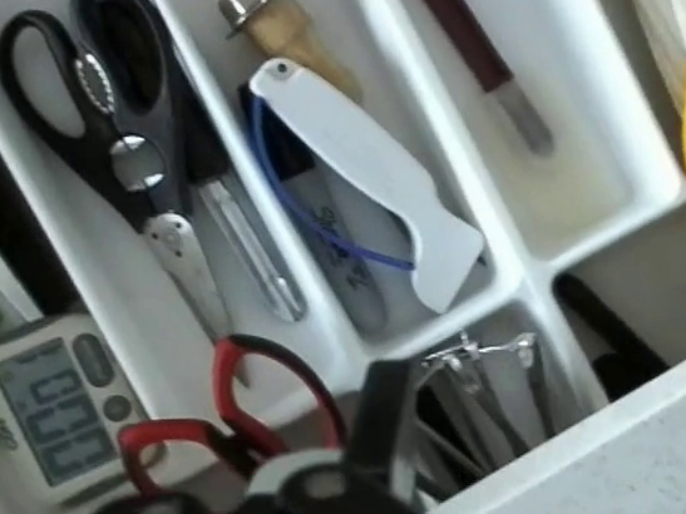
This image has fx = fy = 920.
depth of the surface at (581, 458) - 33.3 centimeters
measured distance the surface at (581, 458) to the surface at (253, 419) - 16.2 centimeters
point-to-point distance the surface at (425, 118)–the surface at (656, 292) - 15.5 centimeters
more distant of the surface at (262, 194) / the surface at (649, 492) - the surface at (262, 194)
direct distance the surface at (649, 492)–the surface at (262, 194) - 23.1 centimeters
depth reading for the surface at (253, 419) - 43.1 centimeters
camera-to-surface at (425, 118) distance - 46.4 centimeters
